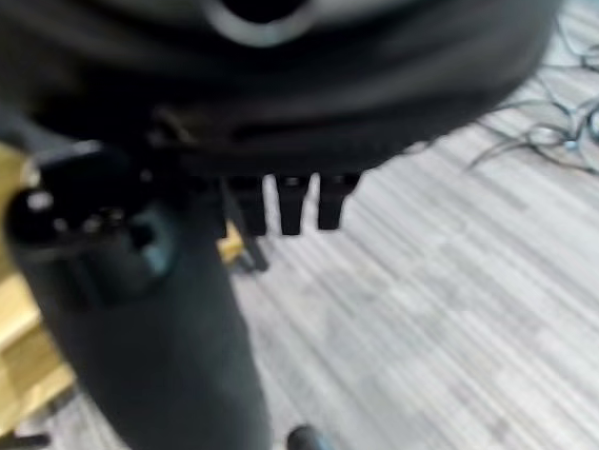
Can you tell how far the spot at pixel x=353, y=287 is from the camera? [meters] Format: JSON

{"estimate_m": 0.623}

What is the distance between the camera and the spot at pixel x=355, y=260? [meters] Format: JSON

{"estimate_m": 0.648}

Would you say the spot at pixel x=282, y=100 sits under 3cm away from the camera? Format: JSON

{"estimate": false}

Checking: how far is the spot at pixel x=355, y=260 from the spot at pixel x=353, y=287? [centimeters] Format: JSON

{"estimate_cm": 5.6}

